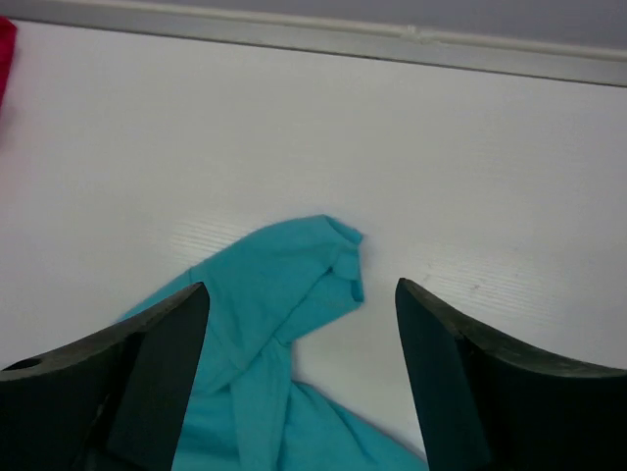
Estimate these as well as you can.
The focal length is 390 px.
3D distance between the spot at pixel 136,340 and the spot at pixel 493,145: 31.4 centimeters.
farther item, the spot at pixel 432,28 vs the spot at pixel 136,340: The spot at pixel 432,28.
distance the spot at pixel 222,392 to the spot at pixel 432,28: 36.3 centimeters.
